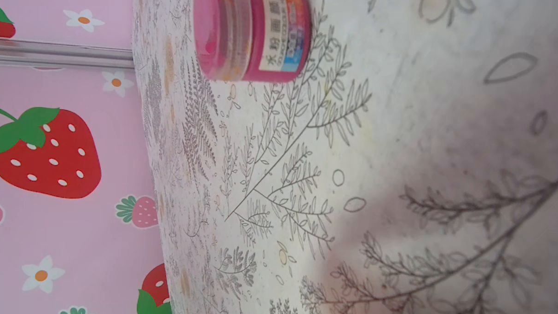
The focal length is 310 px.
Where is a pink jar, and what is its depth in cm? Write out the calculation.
Pixel: (250, 14)
Edges: (193, 22), (310, 26)
Size in pixels = sqrt((310 - 193)**2 + (26 - 22)**2) = 117 px
Physical size ~ 4.0 cm
Depth = focal length * physical size / size in pixels = 310 * 4.0 / 117 = 10.6 cm
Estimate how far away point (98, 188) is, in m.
0.650
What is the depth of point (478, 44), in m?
0.065
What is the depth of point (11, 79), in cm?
60.9
